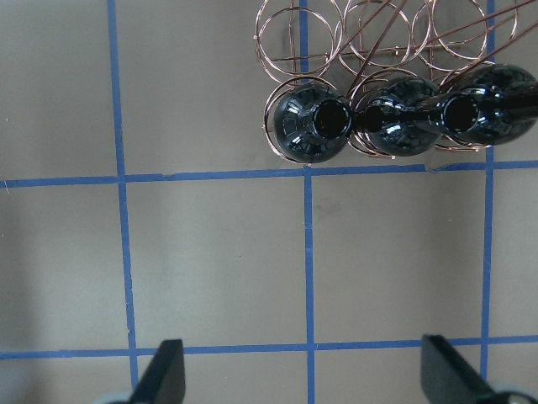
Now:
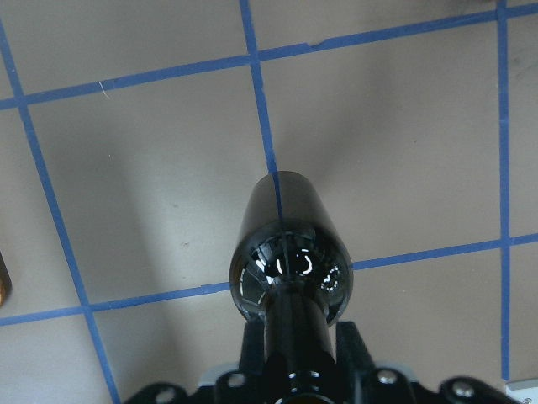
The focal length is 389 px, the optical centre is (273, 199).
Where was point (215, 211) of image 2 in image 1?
[79, 290]
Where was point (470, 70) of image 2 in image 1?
[283, 209]
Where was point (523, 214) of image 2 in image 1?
[325, 325]
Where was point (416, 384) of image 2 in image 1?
on the gripper
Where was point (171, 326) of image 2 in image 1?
[31, 381]
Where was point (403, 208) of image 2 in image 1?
[229, 307]
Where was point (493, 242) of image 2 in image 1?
[301, 346]
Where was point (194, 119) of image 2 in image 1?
[71, 217]
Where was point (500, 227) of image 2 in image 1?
[306, 333]
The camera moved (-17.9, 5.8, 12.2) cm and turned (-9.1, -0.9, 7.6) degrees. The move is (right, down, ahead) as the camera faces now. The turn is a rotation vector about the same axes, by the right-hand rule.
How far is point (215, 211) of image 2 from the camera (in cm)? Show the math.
Same point in image 1: (79, 290)
Lens distortion: small
With the camera's turn undone = (79, 290) rotated by (9.1, 0.9, -7.6) degrees = (101, 250)
Parallax in x = 101 - 215 = -114 px
Pixels from centre = 101 - 273 = -172 px
Depth = (focal length * move right - pixels from centre * move ahead) / parallax = (389 * (-17.9) - (-172) * 12.2) / (-114) = (-6963.1 - (-2098.4)) / (-114) = -4864.7 / (-114) = 42.7 cm
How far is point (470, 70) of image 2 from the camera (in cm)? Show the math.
Same point in image 1: (283, 209)
Lens distortion: small
With the camera's turn undone = (283, 209) rotated by (9.1, 0.9, -7.6) degrees = (286, 145)
Parallax in x = 286 - 470 = -184 px
Pixels from centre = 286 - 273 = 13 px
Depth = (focal length * move right - pixels from centre * move ahead) / parallax = (389 * (-17.9) - 13 * 12.2) / (-184) = (-6963.1 - 158.6) / (-184) = -7121.7 / (-184) = 38.7 cm
